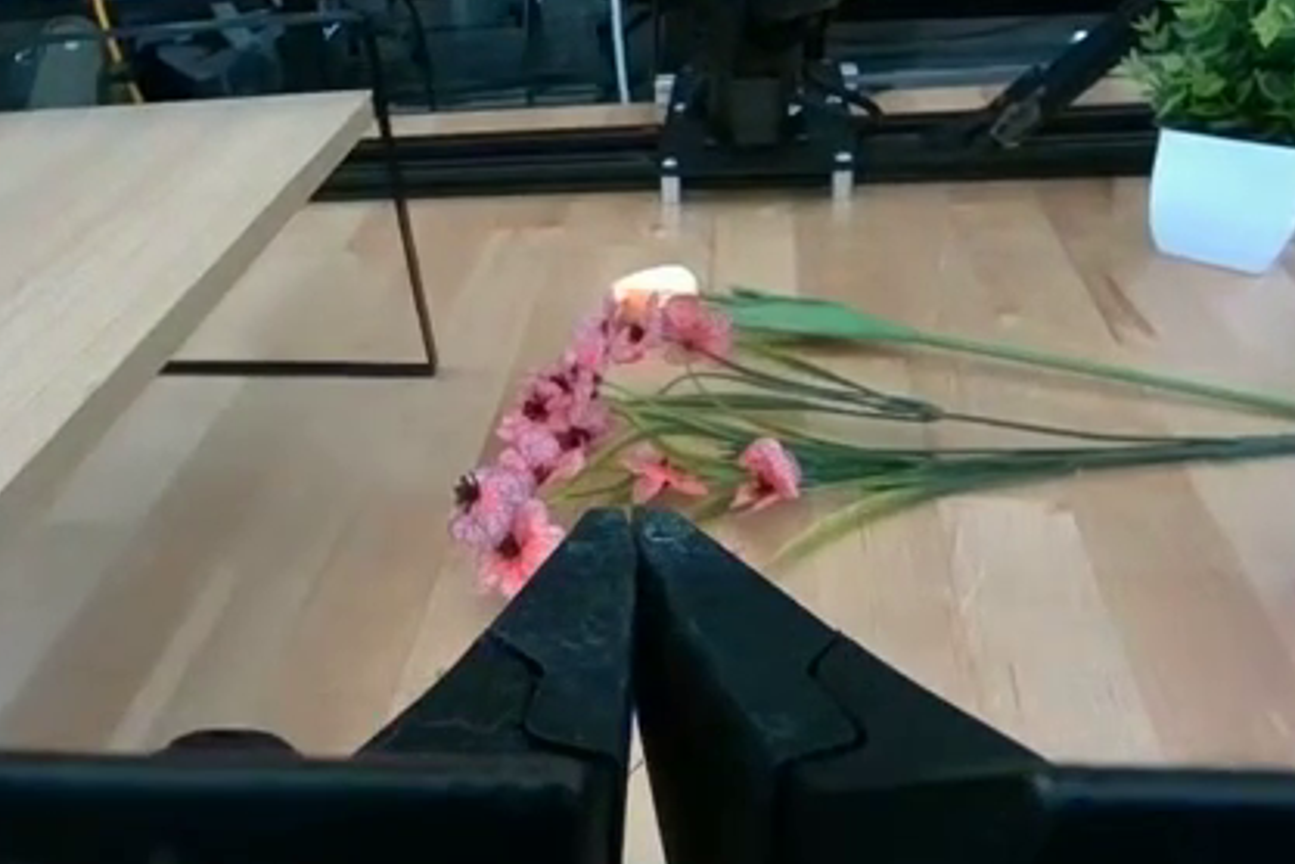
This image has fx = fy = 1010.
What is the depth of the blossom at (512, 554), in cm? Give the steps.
True size ≈ 3.4 cm
Edge pixels: (485, 585), (549, 513)
Size in the image = √((549 − 485)² + (585 − 513)²) = 96 px
Distance from the camera = focal length × true size / size in the image = 1010 × 3.4 / 96 = 35.8 cm
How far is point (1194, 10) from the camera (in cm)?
45.3
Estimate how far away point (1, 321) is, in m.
0.286
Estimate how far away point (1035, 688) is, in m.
0.313
